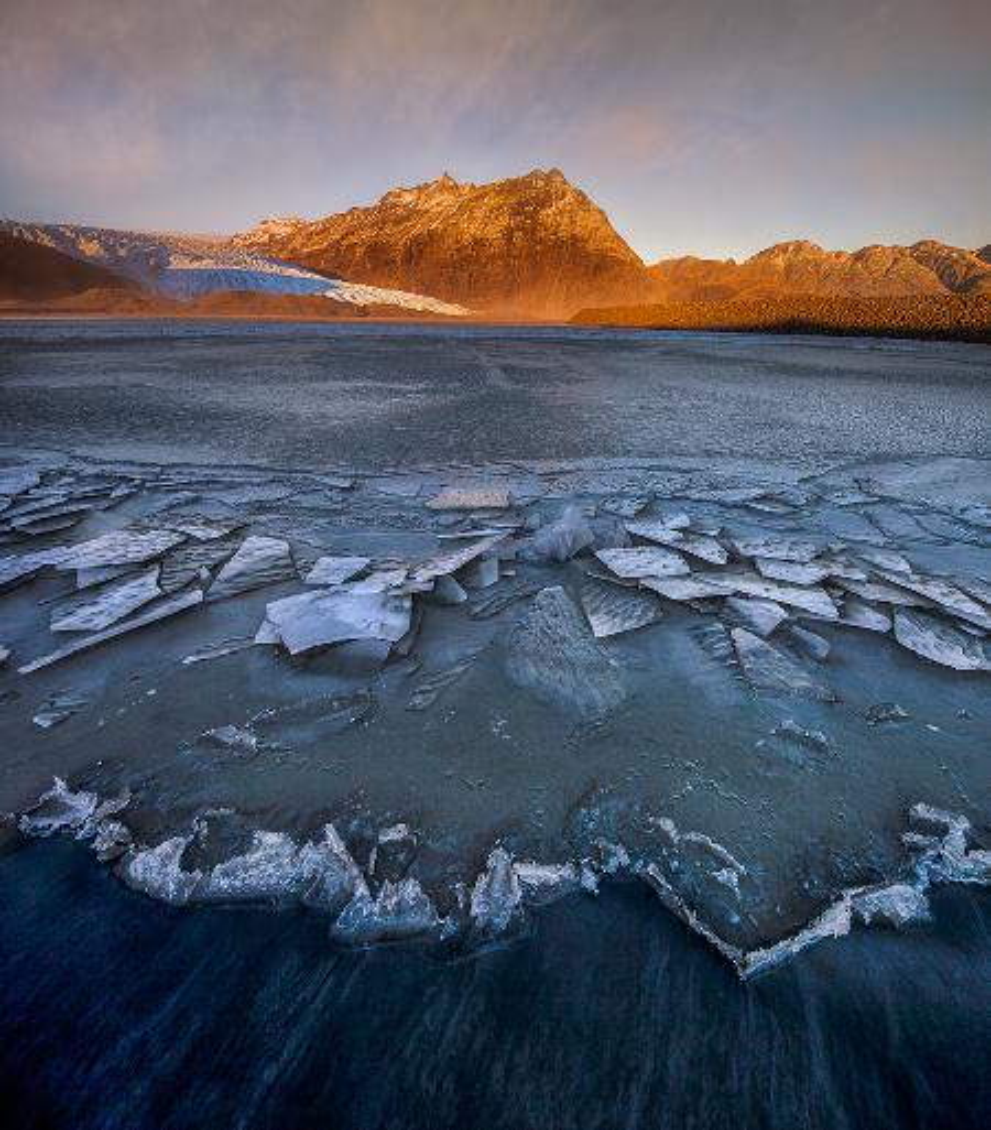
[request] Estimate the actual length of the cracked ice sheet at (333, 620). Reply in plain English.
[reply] I'd guess 2.1ft.
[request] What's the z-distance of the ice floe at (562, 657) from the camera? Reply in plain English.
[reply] The camera is 9.4ft from the ice floe at (562, 657).
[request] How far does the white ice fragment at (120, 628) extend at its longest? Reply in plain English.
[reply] I'd put the white ice fragment at (120, 628) at 2.9ft.
